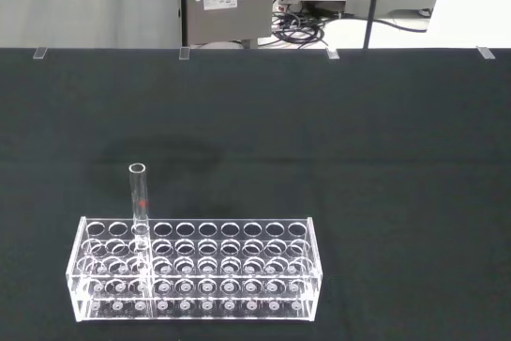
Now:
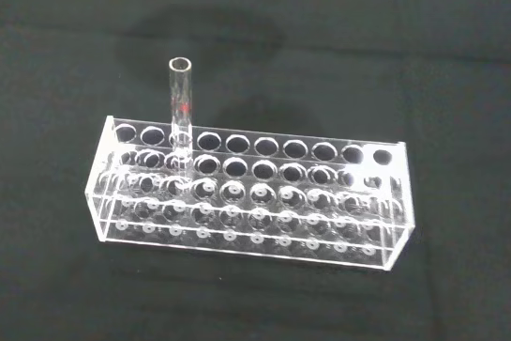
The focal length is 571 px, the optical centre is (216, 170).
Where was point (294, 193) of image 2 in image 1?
[233, 263]
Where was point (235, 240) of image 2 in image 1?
[189, 309]
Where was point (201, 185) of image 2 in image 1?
[158, 263]
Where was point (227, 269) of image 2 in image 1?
[184, 332]
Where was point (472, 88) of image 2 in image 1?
[367, 181]
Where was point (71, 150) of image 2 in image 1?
[50, 252]
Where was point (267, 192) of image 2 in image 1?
[212, 264]
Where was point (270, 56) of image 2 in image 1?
[209, 169]
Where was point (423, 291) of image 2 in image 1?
[342, 334]
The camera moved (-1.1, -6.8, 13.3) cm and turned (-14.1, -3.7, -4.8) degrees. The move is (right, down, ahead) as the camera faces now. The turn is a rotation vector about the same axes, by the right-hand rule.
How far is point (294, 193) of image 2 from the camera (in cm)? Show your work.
Match in image 1: (233, 263)
Lens distortion: small
Without the rotation = (233, 263) rotated by (14.1, 3.7, 4.8) degrees = (268, 124)
Disparity in y = 124 − 193 = -69 px
Pixels from centre = 124 − 170 = -46 px
Depth = (focal length × move down − pixels from centre × move ahead) / disparity = (571 × (-6.8) − (-46) × 13.3) / (-69) = (-3882.8 − (-611.8)) / (-69) = -3271 / (-69) = 47.4 cm
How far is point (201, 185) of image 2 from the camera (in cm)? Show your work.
Match in image 1: (158, 263)
Lens distortion: small
Without the rotation = (158, 263) rotated by (14.1, 3.7, 4.8) degrees = (194, 118)
Disparity in y = 118 − 185 = -67 px
Pixels from centre = 118 − 170 = -52 px
Depth = (focal length × move down − pixels from centre × move ahead) / disparity = (571 × (-6.8) − (-52) × 13.3) / (-67) = (-3882.8 − (-691.6)) / (-67) = -3191.2 / (-67) = 47.6 cm
